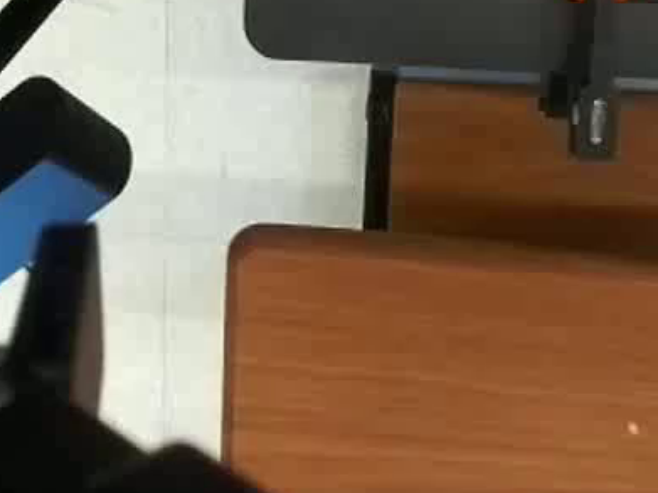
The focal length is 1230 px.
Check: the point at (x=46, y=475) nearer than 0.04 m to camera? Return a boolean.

false

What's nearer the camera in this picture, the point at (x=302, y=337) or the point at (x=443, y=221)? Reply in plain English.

That would be the point at (x=302, y=337).

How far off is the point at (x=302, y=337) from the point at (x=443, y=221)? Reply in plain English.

Somewhere around 0.65 m.

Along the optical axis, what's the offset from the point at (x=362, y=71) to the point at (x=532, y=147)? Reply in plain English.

That's about -0.18 m.

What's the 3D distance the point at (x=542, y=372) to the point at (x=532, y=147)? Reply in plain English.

roughly 0.63 m

